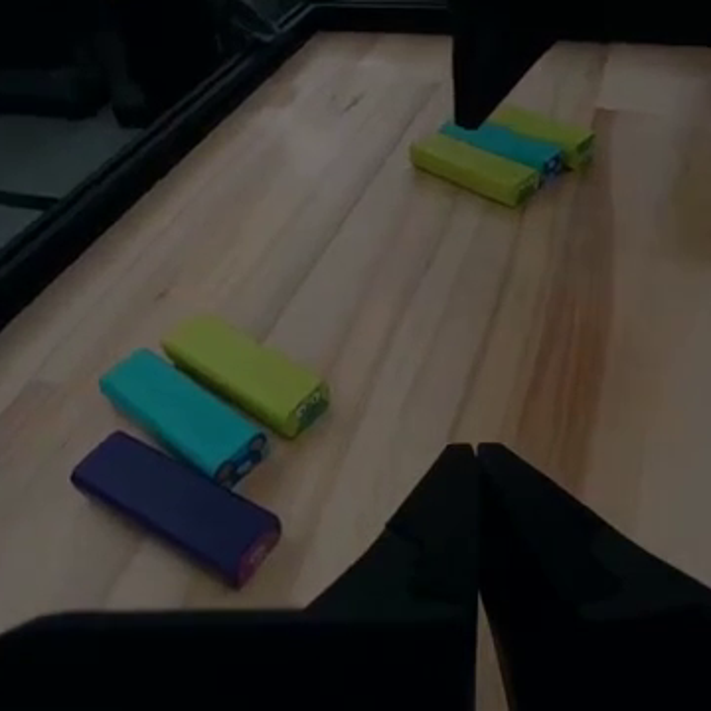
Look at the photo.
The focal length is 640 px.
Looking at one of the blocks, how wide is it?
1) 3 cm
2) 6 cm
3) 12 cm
1)
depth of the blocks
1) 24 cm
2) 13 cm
1)
